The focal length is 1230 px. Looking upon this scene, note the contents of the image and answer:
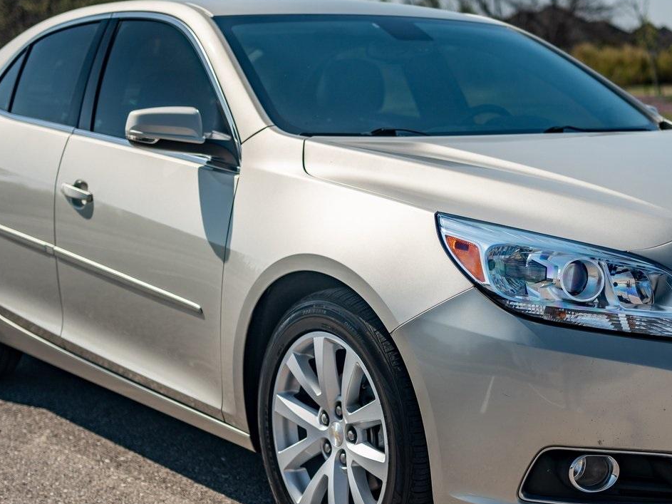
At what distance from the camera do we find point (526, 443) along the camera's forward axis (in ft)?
9.72

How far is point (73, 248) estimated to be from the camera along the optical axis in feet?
14.9

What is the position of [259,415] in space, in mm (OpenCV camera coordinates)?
(-229, 489, 3693)

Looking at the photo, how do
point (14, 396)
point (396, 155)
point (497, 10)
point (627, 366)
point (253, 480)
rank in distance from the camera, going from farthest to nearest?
1. point (497, 10)
2. point (14, 396)
3. point (253, 480)
4. point (396, 155)
5. point (627, 366)

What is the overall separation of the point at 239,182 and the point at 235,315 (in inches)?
16.1

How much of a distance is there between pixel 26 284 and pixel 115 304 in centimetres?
74

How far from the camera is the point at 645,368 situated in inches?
112

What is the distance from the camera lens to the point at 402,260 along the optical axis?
10.4 feet

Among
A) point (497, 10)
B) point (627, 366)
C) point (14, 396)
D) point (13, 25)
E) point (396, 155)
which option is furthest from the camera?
point (497, 10)

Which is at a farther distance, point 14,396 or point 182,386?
point 14,396

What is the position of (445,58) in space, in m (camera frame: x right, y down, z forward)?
(0.40, -0.71, 4.52)

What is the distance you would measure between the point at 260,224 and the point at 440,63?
1196mm

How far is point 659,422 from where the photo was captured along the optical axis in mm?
2856

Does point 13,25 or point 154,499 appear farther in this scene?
point 13,25

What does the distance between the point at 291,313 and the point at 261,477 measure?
1.11 metres

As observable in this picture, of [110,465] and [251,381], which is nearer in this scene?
[251,381]

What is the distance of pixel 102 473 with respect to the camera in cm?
448

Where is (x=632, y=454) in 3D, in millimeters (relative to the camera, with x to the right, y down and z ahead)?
(715, 489, 2907)

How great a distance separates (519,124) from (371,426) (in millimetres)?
1419

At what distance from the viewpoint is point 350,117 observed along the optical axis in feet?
13.3

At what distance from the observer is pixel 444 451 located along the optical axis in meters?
3.08

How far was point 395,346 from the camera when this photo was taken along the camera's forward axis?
317 cm

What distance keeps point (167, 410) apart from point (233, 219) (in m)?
0.84
